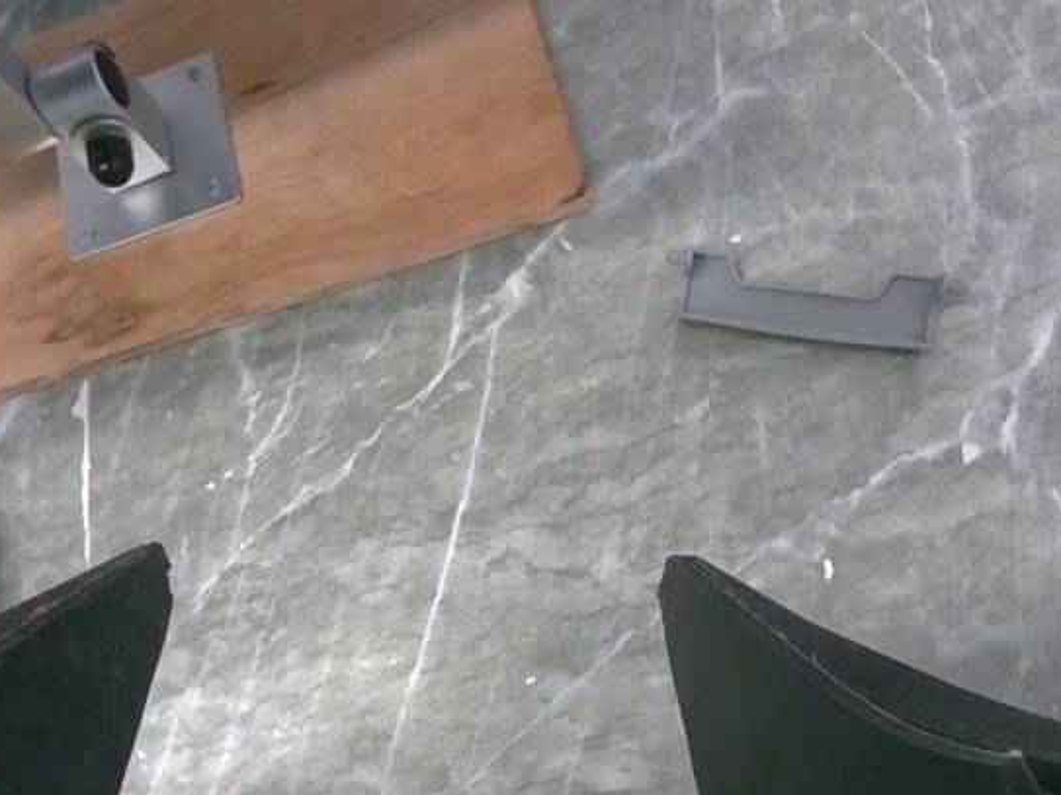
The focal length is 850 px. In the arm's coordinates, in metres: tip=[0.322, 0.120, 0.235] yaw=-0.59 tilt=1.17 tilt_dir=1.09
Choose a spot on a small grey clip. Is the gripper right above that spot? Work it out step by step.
Small grey clip: at (809, 301)
Going straight down, the gripper lands at: (567, 655)
Offset right in the image: about 0.112 m
Offset up in the image: about 0.149 m
Image right, in the arm's axes = (cos(yaw), sin(yaw)) = (cos(-0.59), sin(-0.59)) = (0.831, -0.556)
Image up, in the arm's axes = (-sin(yaw), cos(yaw)) = (0.556, 0.831)
Move = offset right * image right + offset up * image up = 0.112 * (0.831, -0.556) + 0.149 * (0.556, 0.831) = (0.176, 0.062) m
Target = tip + move = (0.322, 0.120) + (0.176, 0.062) = (0.498, 0.182) m
Length of the move = sqrt(0.176^2 + 0.062^2) = 0.187 m
Lined up (within 0.02 m)? 0.187 >= 0.02, so no
